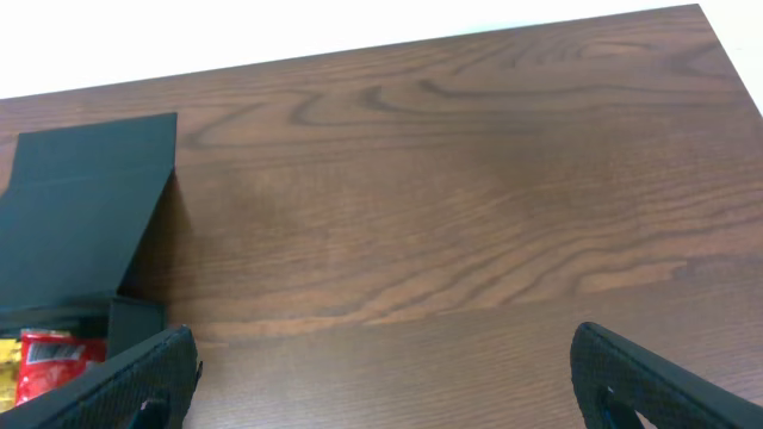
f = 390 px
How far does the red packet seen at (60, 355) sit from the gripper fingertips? Around 40.2 centimetres to the red packet seen at (60, 355).
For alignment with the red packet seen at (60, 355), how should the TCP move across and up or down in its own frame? The alignment correction needed for the red packet seen at (60, 355) in the tool frame is 29.4 centimetres to the left and 19.5 centimetres down.
